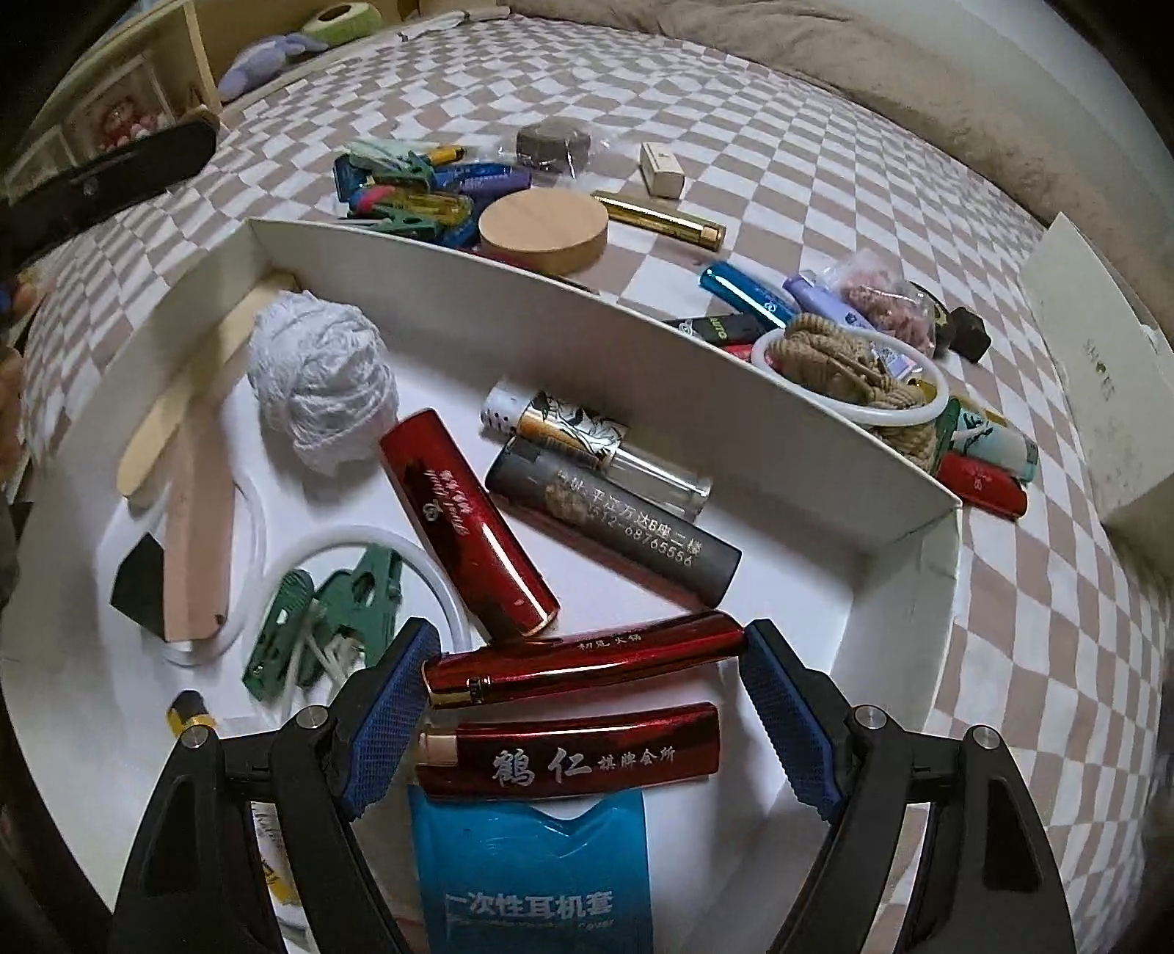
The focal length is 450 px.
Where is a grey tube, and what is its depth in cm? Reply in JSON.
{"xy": [617, 525], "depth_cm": 13.0}
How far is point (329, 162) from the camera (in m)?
0.248
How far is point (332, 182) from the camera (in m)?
0.236
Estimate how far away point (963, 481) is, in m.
0.158
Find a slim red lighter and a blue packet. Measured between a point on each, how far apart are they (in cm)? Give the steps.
Slim red lighter: at (584, 654), depth ≈ 10.7 cm
Blue packet: at (529, 874), depth ≈ 8.8 cm
Gap in the image plane ≈ 6.1 cm
Depth gap = 10.7 - 8.8 = 1.9 cm
Distance = √(gap in the image plane² + depth gap²) = √(6.1² + 1.9²) = 6.4 cm
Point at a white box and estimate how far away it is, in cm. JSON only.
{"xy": [910, 610], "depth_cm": 10.4}
